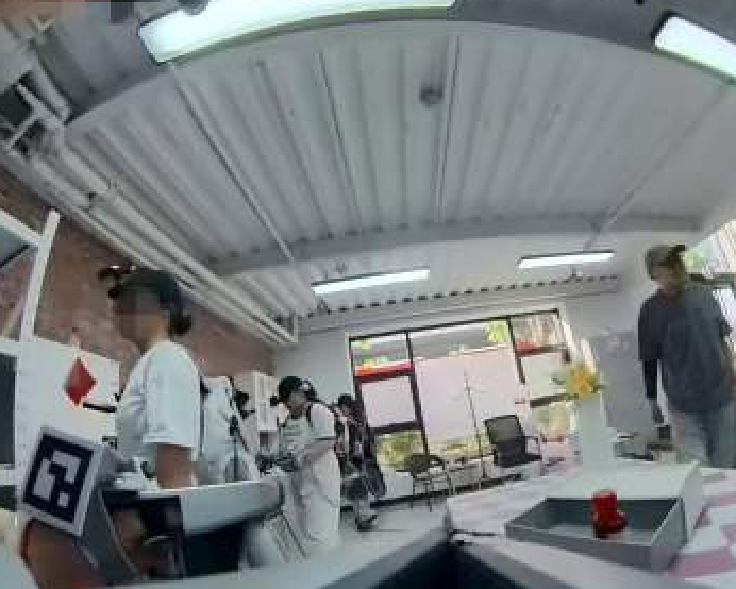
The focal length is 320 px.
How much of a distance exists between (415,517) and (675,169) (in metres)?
4.64

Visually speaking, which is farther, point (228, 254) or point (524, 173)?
point (228, 254)

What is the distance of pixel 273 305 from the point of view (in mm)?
4543

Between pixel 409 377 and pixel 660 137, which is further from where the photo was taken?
pixel 409 377

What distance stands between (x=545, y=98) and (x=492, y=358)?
3.46m

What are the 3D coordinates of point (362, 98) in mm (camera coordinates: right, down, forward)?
(-74, -1217, 1954)

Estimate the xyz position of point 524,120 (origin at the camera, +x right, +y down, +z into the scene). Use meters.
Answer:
(1.031, -1.296, 2.051)

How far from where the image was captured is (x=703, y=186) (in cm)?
233.5

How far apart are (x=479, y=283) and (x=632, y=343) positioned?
258.5 centimetres

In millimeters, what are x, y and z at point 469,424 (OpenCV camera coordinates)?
(1397, 1826, 4113)

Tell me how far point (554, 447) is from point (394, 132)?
426.1 cm

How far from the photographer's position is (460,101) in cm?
196.0

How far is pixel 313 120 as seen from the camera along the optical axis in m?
2.07

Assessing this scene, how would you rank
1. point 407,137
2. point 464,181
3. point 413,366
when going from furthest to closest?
point 413,366 > point 464,181 > point 407,137

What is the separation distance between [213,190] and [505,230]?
8.588 feet

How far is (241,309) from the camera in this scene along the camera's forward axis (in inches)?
142.52

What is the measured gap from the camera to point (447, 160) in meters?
2.46

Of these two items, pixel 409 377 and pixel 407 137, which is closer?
pixel 407 137

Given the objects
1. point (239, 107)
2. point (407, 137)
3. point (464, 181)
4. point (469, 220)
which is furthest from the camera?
point (469, 220)

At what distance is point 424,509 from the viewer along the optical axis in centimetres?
326.4

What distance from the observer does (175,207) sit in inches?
102.47

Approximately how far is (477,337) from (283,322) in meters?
2.92

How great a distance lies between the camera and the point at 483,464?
3737 millimetres
